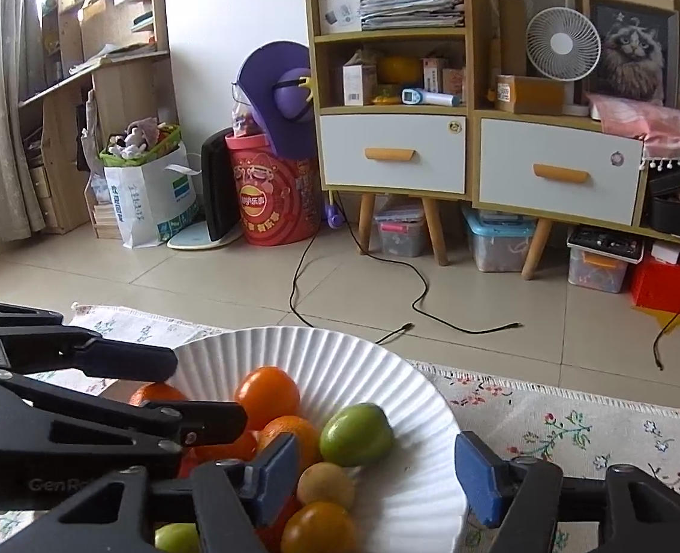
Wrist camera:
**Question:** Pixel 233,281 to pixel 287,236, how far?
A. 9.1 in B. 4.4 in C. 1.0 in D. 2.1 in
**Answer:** A

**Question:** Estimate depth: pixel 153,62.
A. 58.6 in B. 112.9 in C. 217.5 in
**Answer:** A

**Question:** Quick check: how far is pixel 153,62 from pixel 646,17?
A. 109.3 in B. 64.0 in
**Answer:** B

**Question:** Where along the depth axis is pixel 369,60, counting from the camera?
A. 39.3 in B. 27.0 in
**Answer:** A

